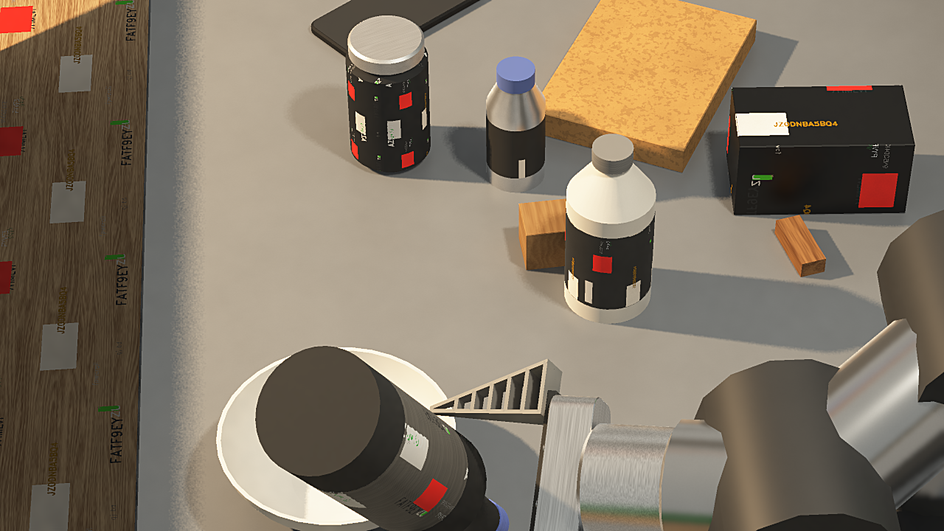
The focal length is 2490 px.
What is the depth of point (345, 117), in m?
2.051
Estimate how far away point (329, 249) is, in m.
1.937
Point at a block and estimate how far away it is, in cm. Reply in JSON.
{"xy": [800, 245], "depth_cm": 191.4}
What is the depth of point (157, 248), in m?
1.940
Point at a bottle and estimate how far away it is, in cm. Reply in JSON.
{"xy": [372, 445], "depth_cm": 139.5}
